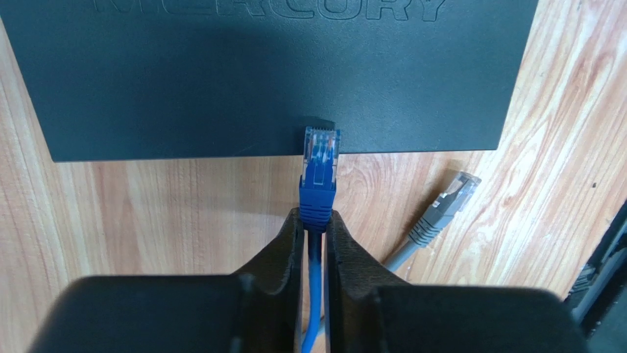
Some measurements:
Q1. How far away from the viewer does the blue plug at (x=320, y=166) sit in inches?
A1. 4.2 in.

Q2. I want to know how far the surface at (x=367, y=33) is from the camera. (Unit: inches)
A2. 3.9 in.

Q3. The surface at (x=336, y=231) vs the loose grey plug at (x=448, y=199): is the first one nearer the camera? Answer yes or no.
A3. Yes.

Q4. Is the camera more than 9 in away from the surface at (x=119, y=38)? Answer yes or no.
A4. No.

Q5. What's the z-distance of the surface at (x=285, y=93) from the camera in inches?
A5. 4.1 in.

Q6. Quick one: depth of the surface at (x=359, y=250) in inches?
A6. 3.8 in.

